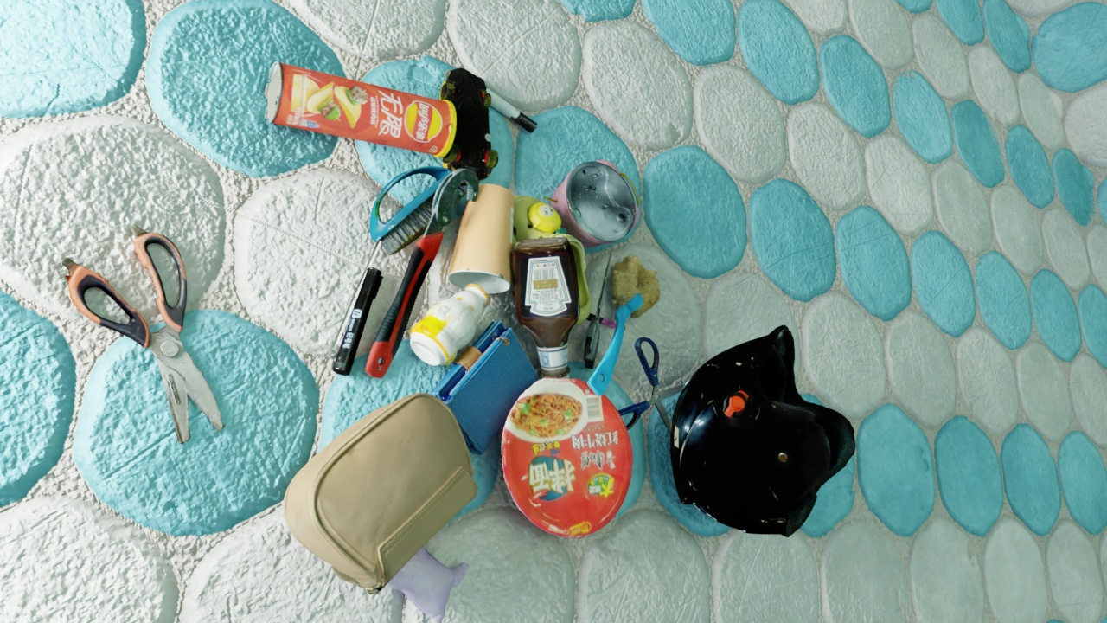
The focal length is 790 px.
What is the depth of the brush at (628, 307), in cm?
107.3
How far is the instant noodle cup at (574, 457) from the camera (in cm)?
98.1
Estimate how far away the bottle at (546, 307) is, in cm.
99.3
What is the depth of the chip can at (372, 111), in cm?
94.2
